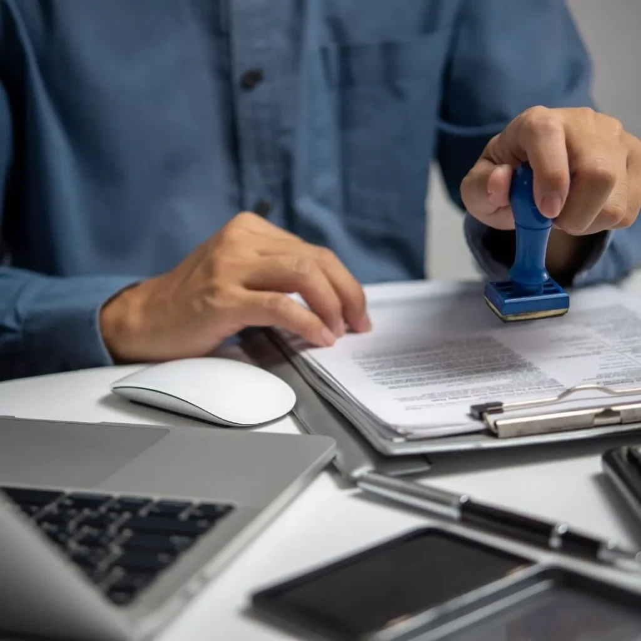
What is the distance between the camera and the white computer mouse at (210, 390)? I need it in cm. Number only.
61.1
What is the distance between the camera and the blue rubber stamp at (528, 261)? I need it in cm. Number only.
63.8
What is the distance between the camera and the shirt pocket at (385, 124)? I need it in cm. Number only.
95.7
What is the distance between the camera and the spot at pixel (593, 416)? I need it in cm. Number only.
56.2
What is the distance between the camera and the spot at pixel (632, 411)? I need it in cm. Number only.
56.5
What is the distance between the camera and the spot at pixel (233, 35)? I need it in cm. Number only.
85.7
